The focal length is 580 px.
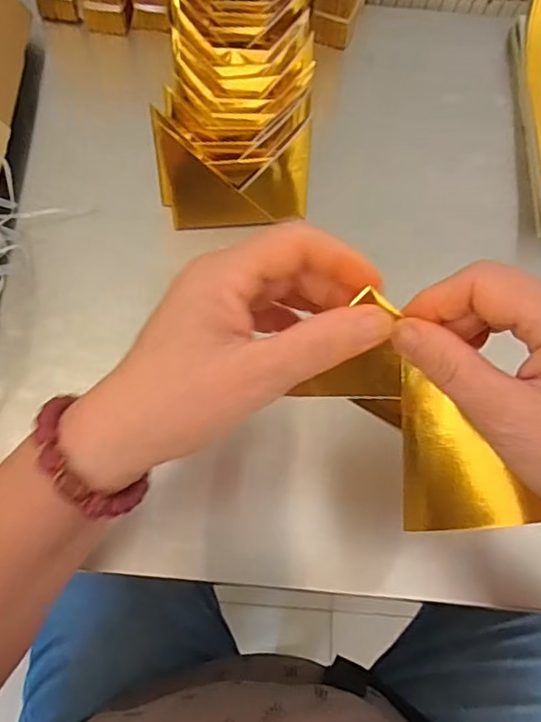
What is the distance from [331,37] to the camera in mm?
494

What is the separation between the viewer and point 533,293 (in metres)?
0.229

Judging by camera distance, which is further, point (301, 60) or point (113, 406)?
point (301, 60)

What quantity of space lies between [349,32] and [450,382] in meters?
0.395

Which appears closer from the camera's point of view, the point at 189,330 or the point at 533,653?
the point at 189,330

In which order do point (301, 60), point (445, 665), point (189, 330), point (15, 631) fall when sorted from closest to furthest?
point (189, 330), point (15, 631), point (301, 60), point (445, 665)

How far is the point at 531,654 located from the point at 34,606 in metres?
0.380

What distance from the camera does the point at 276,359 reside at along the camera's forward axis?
0.746 ft

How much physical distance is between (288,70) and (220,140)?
0.245ft

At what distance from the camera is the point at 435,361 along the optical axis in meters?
0.247

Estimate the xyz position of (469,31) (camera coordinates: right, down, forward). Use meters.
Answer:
(0.177, -0.295, 0.538)

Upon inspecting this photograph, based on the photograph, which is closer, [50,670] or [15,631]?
[15,631]

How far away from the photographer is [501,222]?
0.463m

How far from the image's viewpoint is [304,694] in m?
0.344

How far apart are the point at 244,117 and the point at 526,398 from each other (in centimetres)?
29.5

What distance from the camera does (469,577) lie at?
1.457ft

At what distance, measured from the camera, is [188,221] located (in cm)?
42.4

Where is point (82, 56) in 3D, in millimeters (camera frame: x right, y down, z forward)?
(-169, -272, 518)

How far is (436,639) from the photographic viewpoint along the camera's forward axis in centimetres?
50.3

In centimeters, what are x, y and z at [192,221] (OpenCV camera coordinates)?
(-5.7, -10.2, 42.4)

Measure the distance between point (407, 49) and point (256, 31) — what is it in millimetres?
147

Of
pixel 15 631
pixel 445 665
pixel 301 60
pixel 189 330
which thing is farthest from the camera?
pixel 445 665

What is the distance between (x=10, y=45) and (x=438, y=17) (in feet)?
1.229
